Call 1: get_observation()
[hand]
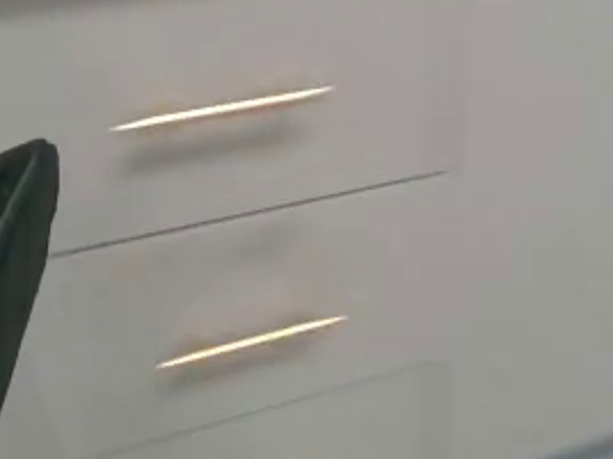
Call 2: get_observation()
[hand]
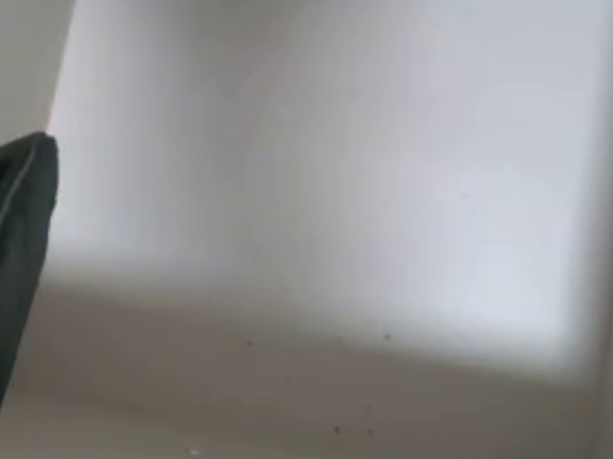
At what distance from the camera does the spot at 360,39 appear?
approximately 42.1 cm
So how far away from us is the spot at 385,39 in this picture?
approximately 42.1 cm
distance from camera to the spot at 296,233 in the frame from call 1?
approximately 68.3 cm
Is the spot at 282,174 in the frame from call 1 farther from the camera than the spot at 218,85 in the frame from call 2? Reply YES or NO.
YES
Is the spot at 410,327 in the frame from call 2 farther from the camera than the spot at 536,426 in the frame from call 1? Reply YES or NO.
NO
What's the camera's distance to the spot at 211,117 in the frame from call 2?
approximately 42.1 cm
